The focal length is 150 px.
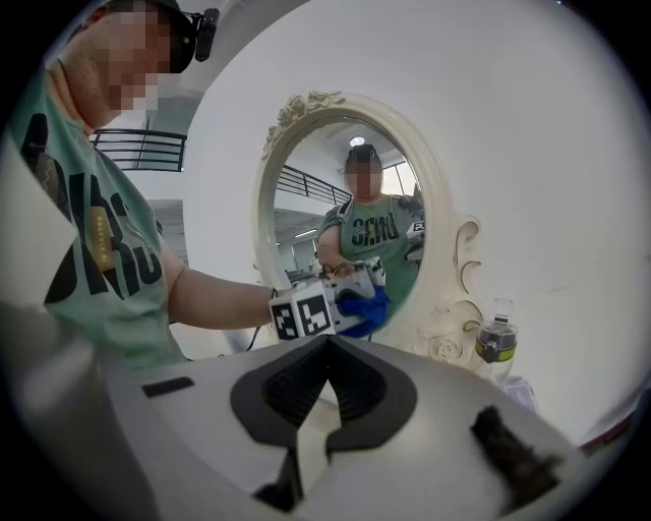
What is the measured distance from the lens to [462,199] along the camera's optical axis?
0.181 meters

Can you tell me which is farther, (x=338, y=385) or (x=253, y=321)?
(x=253, y=321)

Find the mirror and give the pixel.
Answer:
(341, 204)

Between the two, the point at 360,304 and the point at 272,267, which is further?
the point at 272,267

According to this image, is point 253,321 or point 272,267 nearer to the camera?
point 253,321

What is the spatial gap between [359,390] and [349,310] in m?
0.209

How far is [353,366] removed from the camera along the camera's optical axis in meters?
0.075

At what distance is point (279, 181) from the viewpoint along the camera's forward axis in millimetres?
434

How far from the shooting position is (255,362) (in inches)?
2.61

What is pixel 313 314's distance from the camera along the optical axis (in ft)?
0.628

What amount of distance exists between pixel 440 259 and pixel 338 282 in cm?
17.7

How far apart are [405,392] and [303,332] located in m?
0.144

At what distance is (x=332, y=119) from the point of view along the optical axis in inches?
12.07

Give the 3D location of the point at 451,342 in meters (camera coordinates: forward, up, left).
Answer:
(0.206, -0.137, -0.211)

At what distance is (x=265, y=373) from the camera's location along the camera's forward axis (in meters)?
0.058

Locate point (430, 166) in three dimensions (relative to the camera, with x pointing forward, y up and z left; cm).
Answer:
(19.3, 15.1, -16.1)

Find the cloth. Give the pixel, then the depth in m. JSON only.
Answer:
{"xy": [370, 305], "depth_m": 0.277}

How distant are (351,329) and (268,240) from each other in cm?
34.9

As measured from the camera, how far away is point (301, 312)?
0.179 meters
